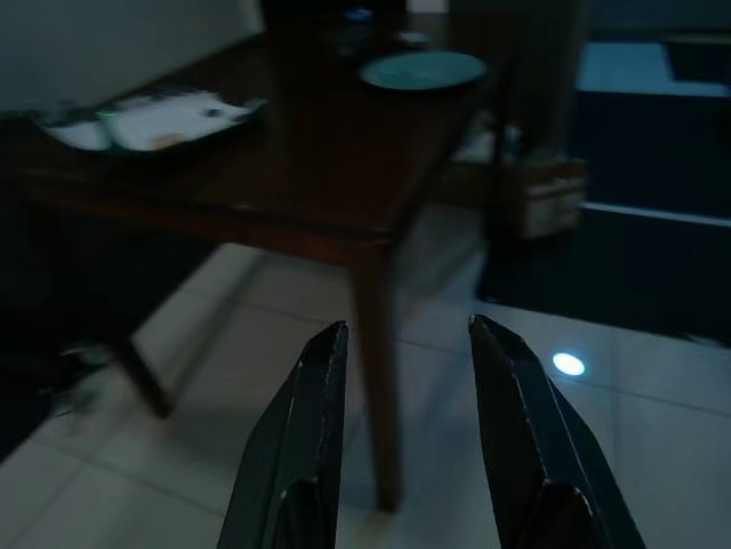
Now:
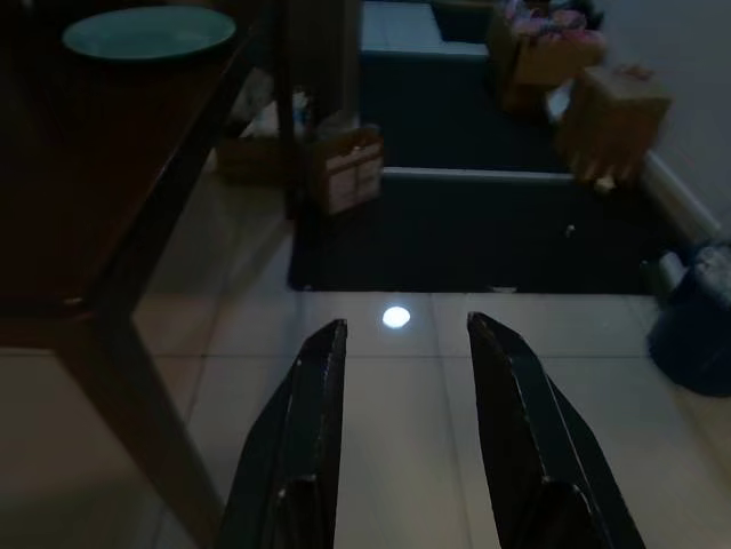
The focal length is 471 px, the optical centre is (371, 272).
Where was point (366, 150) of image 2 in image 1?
[569, 182]
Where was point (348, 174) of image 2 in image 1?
[548, 204]
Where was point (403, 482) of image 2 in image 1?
hidden
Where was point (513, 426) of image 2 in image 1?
on the gripper
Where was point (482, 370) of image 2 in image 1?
on the gripper
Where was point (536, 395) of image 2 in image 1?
on the gripper
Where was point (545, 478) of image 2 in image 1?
on the gripper
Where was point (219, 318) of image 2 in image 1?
[411, 311]
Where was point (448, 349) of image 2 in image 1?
[628, 385]
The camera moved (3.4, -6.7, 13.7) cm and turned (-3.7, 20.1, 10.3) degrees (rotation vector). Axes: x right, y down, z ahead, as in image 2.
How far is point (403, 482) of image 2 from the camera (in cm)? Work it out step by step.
In image 1: hidden, so can't triangulate
Estimated depth ≈ 86.8 cm
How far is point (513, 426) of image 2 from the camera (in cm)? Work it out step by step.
In image 1: it moves with the camera, so can't triangulate
Estimated depth ≈ 7.7 cm
